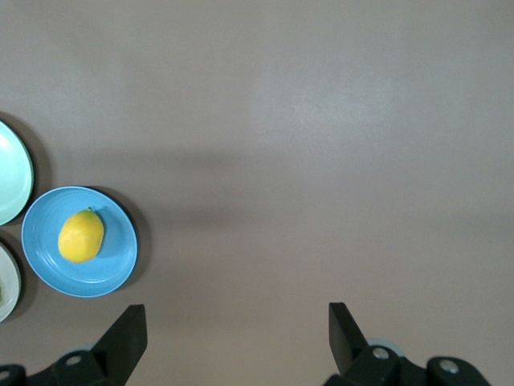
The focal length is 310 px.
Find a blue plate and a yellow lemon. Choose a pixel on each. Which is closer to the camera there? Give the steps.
Blue plate: pixel (115, 261), depth ≈ 53.9 cm
Yellow lemon: pixel (81, 236), depth ≈ 47.8 cm
Comparison: 47.8 < 53.9
Answer: yellow lemon
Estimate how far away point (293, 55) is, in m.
0.475
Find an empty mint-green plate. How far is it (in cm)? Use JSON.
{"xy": [10, 181], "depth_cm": 51.8}
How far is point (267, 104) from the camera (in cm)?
49.0
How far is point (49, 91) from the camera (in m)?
0.497
